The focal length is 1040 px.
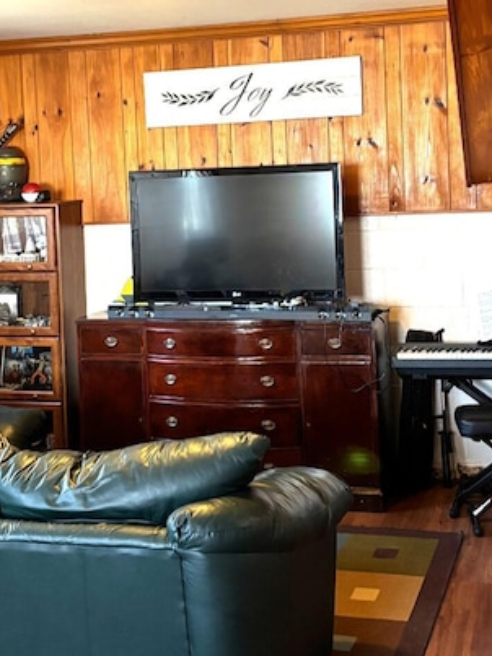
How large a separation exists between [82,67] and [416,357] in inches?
96.7

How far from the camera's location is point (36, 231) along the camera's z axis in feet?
18.4

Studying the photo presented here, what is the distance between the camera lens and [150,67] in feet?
18.3

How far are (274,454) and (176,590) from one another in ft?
8.25

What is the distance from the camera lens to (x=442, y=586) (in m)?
4.09

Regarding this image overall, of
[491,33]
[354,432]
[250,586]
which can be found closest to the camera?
[250,586]

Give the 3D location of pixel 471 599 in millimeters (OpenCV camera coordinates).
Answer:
(841, 1005, 3971)

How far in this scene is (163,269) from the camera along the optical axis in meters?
5.50

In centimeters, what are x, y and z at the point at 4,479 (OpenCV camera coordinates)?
(-66, 41, 291)

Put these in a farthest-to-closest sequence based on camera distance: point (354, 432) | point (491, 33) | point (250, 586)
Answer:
point (354, 432) → point (491, 33) → point (250, 586)

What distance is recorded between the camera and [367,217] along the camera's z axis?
5.45 m

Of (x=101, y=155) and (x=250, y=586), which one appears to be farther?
(x=101, y=155)

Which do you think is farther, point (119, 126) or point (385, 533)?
point (119, 126)

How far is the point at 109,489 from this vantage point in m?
2.81

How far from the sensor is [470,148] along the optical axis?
499 centimetres

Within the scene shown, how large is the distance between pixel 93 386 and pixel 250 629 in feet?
9.39

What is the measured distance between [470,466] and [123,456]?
3.07 m

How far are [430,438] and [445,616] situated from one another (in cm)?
164

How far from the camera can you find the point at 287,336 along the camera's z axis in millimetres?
5081

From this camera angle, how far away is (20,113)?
5.81 meters

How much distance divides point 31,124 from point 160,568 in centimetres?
370

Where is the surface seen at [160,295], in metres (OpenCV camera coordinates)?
(-0.45, -0.18, 5.52)

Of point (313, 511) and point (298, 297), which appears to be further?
point (298, 297)
